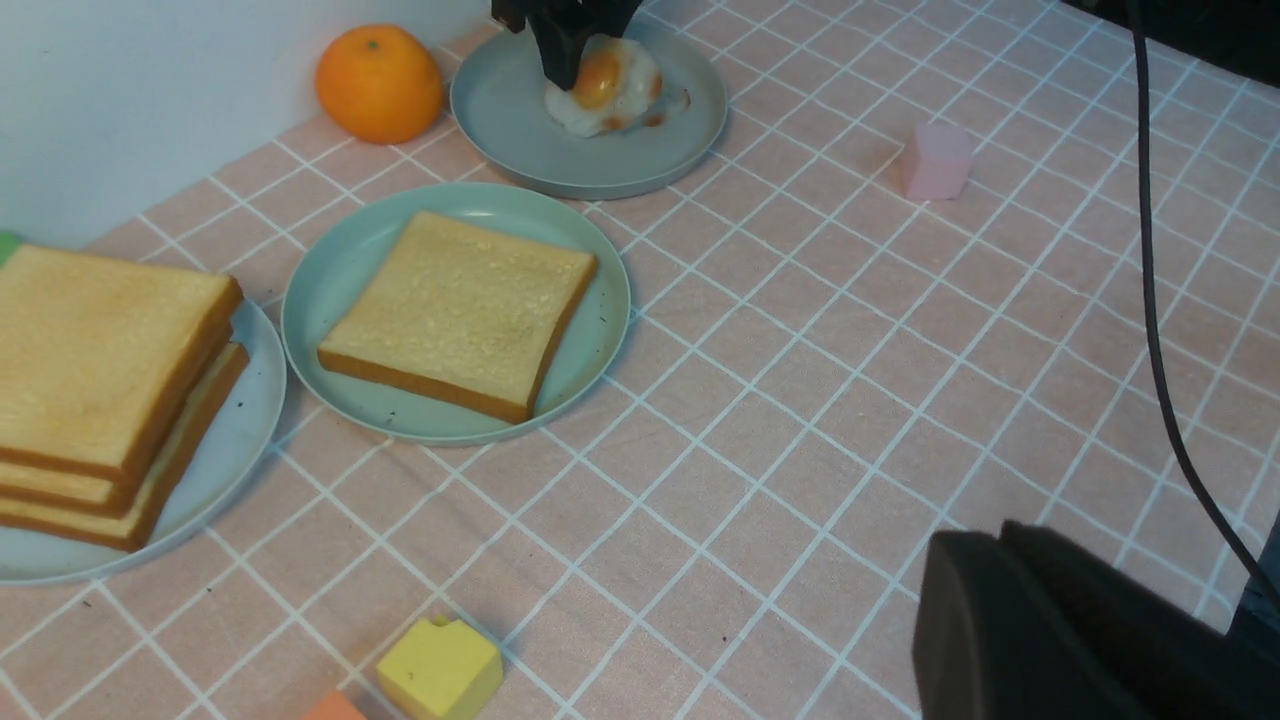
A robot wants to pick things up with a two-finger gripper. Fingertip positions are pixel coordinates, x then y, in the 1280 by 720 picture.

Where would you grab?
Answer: [[885, 172], [974, 176]]

